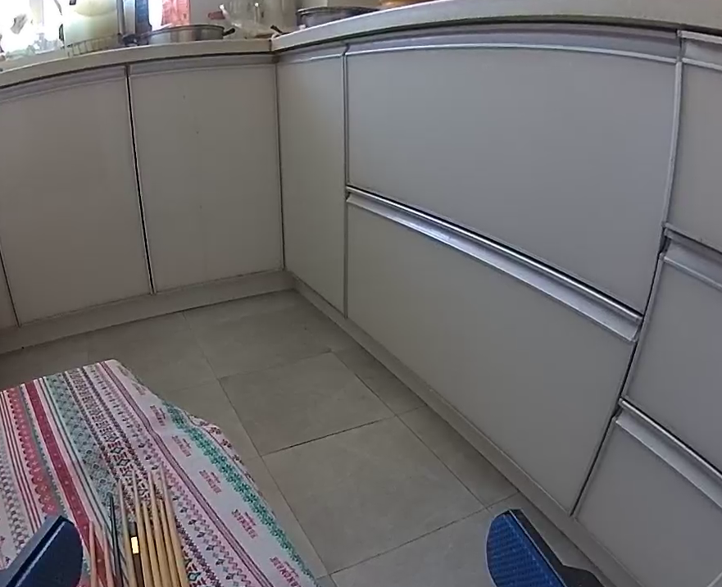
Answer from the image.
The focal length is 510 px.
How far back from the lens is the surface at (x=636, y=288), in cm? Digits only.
52.9
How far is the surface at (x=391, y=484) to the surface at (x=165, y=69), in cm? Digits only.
111.2
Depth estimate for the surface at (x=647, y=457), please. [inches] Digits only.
20.9
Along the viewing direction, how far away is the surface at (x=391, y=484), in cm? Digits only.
82.8
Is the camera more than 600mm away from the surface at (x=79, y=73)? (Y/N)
Y.
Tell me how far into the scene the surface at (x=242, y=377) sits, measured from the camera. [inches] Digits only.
44.2
